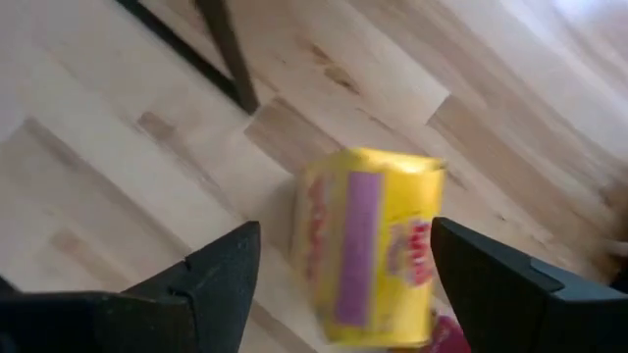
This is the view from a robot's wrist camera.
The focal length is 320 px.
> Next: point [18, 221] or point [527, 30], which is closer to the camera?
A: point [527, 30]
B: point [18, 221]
B
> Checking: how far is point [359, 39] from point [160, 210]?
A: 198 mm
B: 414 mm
A
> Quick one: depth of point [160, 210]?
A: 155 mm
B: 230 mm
B
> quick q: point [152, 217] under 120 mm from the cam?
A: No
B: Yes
A
